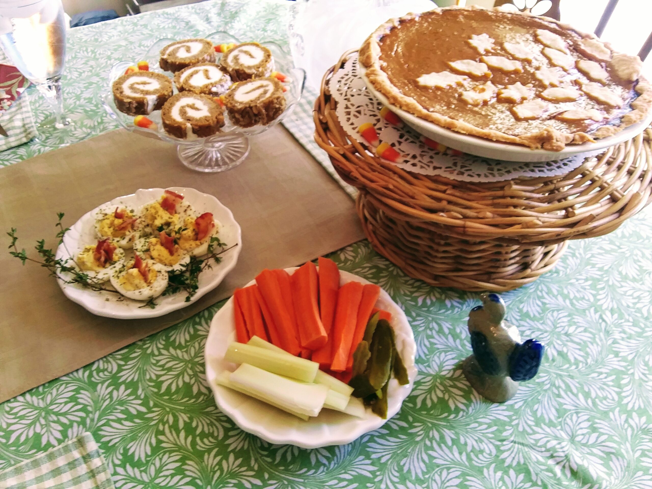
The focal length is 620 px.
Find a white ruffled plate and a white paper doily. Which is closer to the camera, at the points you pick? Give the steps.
White ruffled plate: pixel (327, 418), depth ≈ 54.2 cm
White paper doily: pixel (415, 149), depth ≈ 62.6 cm
Compare the depths: 54.2 < 62.6
Answer: white ruffled plate
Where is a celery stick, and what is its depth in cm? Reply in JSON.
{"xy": [319, 375], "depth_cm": 54.9}
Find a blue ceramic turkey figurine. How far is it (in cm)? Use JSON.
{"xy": [497, 352], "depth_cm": 53.4}
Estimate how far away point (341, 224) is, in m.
0.742
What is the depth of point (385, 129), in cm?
64.7
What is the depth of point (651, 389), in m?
0.596
